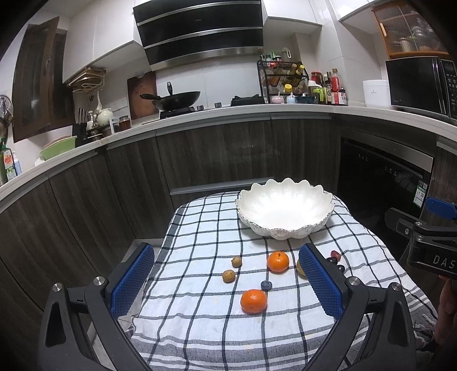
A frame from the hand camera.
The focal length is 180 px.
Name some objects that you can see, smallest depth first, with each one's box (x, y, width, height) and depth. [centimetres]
1. blueberry: [261, 281, 11, 11], 29.1 cm
2. small brown longan: [222, 270, 14, 13], 32.2 cm
3. white scalloped bowl: [235, 178, 99, 62], 54.2 cm
4. black wok: [140, 82, 61, 29], 93.5 cm
5. black spice rack: [257, 59, 52, 44], 97.9 cm
6. wooden cutting board: [127, 71, 32, 49], 122.3 cm

